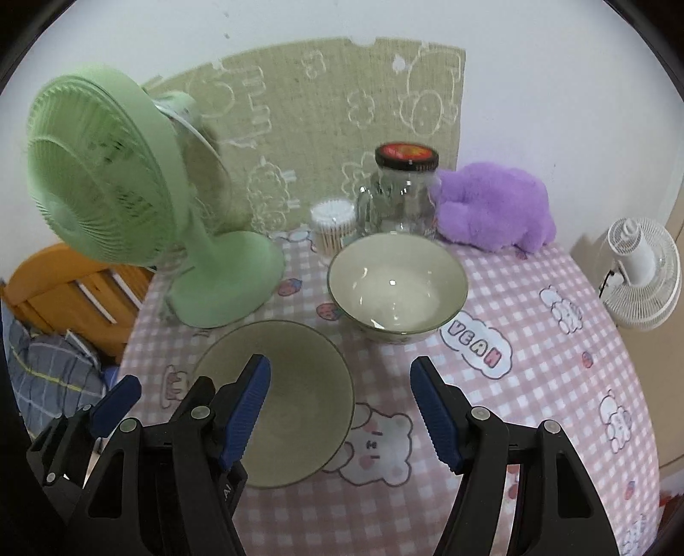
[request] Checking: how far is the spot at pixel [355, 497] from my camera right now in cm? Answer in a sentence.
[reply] The depth of the spot at pixel [355, 497] is 16.5 centimeters.
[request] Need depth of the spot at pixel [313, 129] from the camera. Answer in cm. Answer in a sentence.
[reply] The estimated depth of the spot at pixel [313, 129] from the camera is 29.5 centimeters.
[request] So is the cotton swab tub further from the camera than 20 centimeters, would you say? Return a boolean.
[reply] True
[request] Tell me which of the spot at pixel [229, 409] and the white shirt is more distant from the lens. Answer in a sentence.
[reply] I can't spot any white shirt.
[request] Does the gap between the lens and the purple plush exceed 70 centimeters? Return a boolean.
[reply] False
